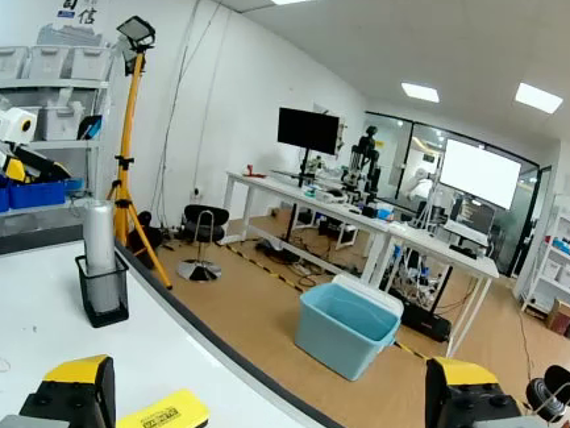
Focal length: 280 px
nearer item, point (150, 241) vs point (399, 41):
point (150, 241)
distance from camera to point (162, 32):
6.7 feet
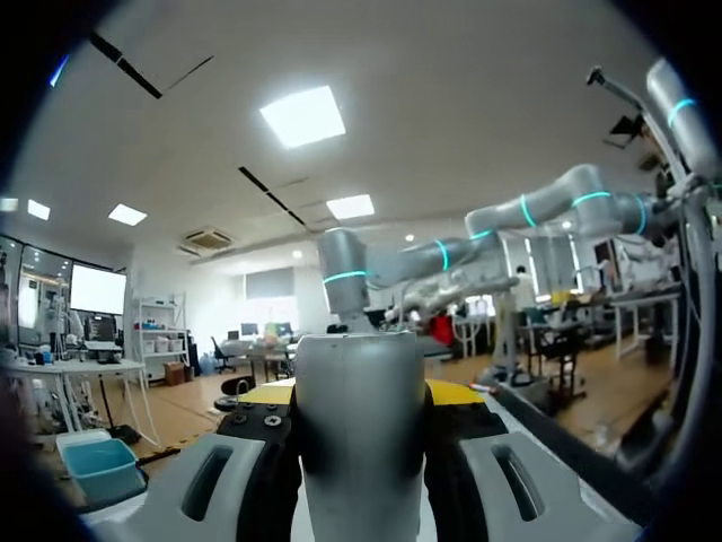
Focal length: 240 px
nearer item, point (252, 286) vs point (256, 145):
point (256, 145)
distance from camera to point (329, 293):
1.7 feet
